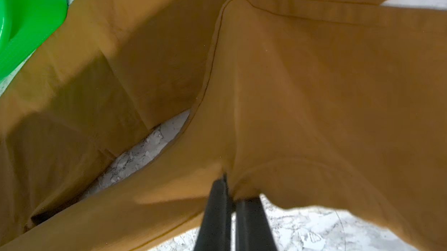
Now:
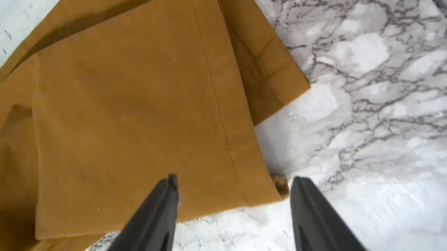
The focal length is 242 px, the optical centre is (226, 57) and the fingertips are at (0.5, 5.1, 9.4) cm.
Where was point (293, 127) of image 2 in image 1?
[442, 0]
